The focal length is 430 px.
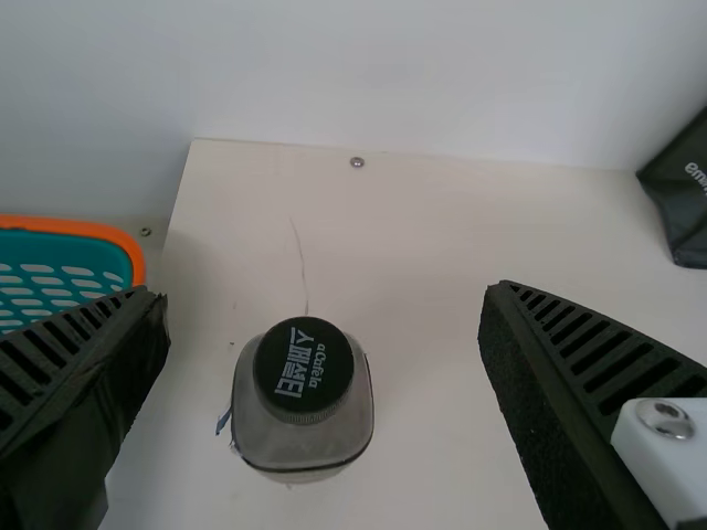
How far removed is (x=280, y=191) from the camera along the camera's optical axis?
41.8cm

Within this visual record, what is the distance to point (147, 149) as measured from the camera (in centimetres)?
45.4

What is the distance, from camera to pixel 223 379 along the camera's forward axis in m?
0.322

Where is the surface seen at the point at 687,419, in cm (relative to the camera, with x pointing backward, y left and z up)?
(-6.2, -4.8, -2.3)

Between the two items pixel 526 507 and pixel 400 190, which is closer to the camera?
pixel 526 507

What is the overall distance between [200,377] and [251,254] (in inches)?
4.40

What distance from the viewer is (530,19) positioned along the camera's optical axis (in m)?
0.341

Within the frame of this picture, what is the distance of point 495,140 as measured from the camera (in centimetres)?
44.7

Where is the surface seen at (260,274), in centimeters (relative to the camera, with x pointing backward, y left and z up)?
(-37.0, 8.0, -1.4)

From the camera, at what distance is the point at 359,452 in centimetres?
19.4

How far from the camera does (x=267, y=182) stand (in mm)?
422

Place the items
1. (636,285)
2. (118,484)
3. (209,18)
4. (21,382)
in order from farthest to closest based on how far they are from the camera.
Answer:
(636,285) → (209,18) → (118,484) → (21,382)

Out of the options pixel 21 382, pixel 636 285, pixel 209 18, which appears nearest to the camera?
pixel 21 382

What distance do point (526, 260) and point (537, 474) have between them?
1.157 ft

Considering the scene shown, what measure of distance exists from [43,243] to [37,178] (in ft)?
0.712

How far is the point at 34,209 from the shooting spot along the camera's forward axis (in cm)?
53.2

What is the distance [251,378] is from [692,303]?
426 mm

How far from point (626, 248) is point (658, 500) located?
0.441 meters

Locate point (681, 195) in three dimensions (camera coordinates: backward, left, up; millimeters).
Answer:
(-419, -322, 61)

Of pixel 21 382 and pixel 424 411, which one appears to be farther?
pixel 424 411

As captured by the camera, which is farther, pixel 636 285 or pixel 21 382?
pixel 636 285

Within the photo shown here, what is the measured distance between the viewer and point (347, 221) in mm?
408

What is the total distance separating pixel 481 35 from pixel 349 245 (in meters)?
0.208
